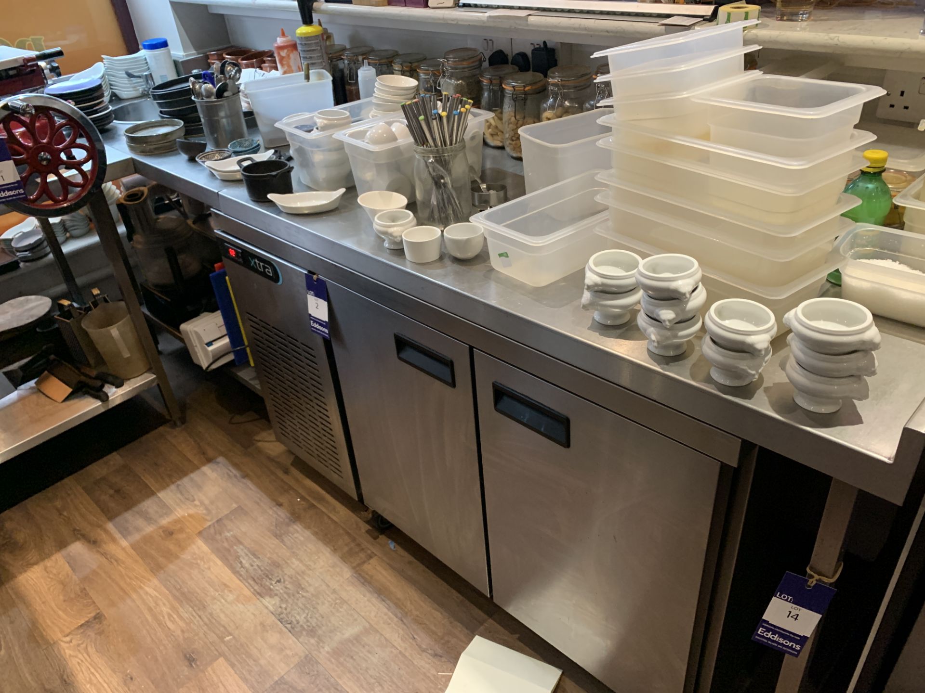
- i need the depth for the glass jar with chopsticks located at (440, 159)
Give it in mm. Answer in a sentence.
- From where the picture was taken, the glass jar with chopsticks located at (440, 159) is about 1621 millimeters away.
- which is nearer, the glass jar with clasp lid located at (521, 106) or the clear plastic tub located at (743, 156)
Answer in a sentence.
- Out of the glass jar with clasp lid located at (521, 106) and the clear plastic tub located at (743, 156), closest to the camera is the clear plastic tub.
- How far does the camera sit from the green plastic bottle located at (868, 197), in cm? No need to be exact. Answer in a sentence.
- The distance between the lens and the green plastic bottle located at (868, 197) is 140 centimeters.
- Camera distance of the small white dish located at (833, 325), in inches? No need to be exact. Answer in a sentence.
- Looking through the camera, the small white dish located at (833, 325) is about 46 inches away.
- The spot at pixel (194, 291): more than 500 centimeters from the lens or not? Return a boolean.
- false
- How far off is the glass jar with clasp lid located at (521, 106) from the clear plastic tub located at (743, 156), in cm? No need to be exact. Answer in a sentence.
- Taking depth into account, the clear plastic tub located at (743, 156) and the glass jar with clasp lid located at (521, 106) are 73 centimeters apart.
